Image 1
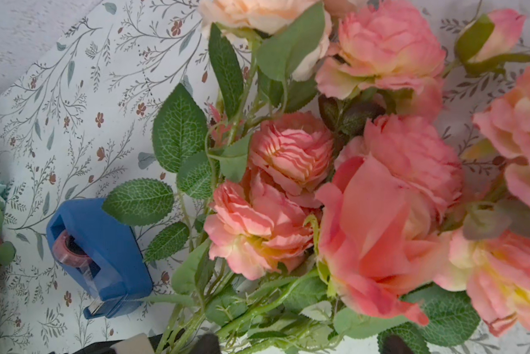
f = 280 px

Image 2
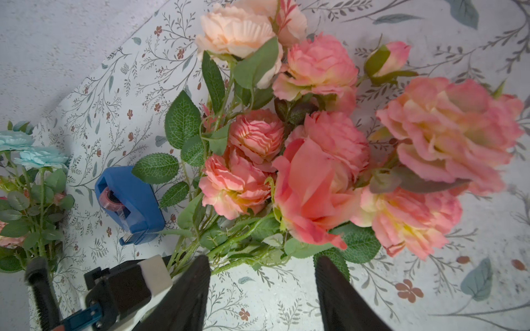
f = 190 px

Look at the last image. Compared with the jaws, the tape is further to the left in the image.
